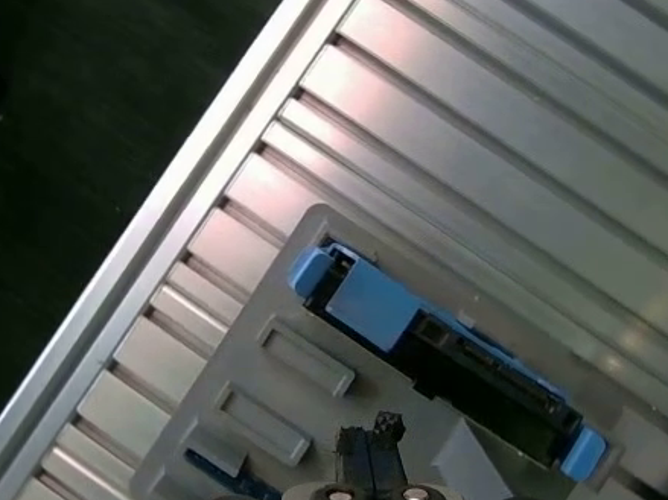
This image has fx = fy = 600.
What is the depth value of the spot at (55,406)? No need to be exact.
36 cm from the camera.
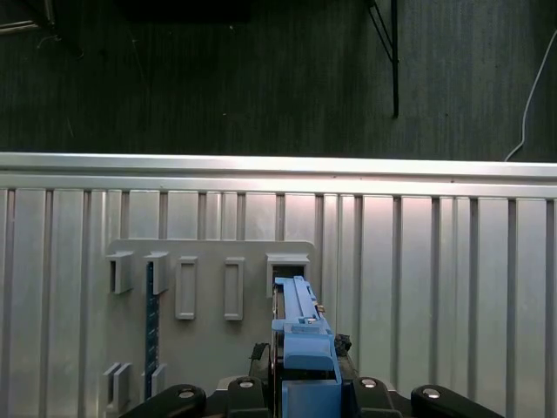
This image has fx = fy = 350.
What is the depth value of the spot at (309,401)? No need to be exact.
12 cm from the camera.
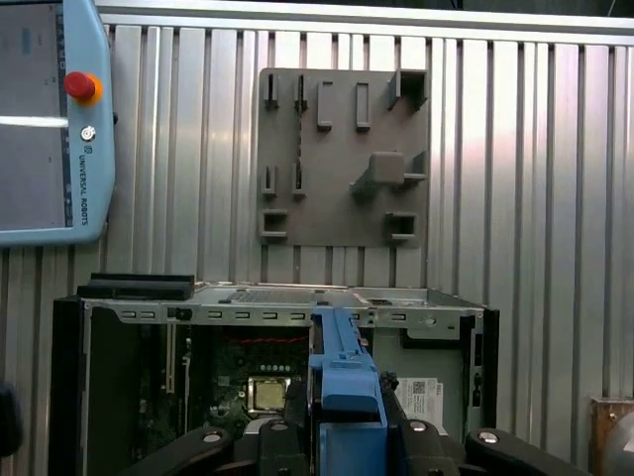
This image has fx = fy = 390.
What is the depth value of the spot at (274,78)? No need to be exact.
46 cm from the camera.
